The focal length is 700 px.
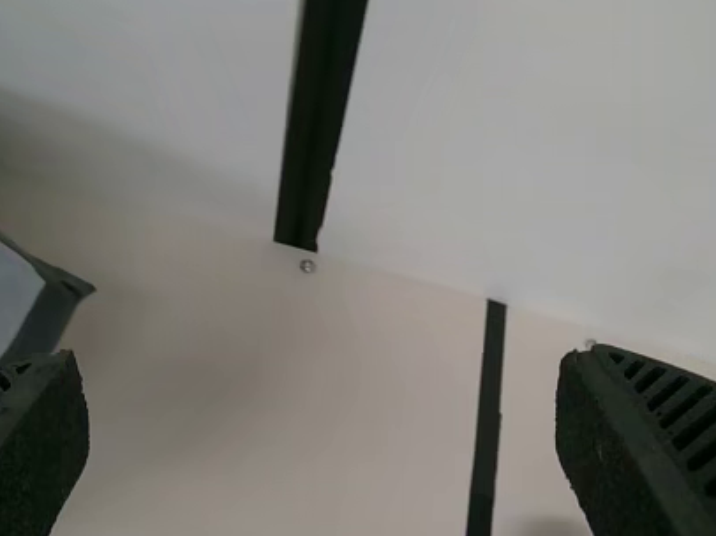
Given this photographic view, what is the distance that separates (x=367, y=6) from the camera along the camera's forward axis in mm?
445

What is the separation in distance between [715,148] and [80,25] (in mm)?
443

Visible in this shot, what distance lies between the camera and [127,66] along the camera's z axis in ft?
1.68

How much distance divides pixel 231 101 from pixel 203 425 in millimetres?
235

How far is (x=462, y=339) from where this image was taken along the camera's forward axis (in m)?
0.58

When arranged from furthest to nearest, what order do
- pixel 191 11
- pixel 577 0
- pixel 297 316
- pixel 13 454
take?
pixel 297 316 > pixel 191 11 > pixel 577 0 > pixel 13 454

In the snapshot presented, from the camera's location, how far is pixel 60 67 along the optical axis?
0.52 meters

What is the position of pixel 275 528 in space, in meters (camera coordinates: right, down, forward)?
(-0.053, 0.169, 0.440)

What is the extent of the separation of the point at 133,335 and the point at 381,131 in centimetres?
23.8

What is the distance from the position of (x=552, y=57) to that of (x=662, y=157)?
0.359 ft

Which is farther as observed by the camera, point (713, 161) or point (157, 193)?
point (157, 193)

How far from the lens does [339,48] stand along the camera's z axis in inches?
18.43

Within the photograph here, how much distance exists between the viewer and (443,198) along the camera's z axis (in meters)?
0.54

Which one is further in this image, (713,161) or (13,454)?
(713,161)

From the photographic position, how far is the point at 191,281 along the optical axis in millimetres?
563

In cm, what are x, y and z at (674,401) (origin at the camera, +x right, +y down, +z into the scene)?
(4.3, 1.8, 9.2)

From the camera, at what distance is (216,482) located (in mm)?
454

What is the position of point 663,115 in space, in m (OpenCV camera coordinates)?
(0.201, -0.100, 0.457)

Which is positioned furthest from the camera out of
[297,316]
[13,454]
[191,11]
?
[297,316]

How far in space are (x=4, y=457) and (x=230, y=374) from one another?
43.1cm

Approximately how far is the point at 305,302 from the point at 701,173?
0.31m

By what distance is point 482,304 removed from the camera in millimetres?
607

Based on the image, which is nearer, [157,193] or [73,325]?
[73,325]
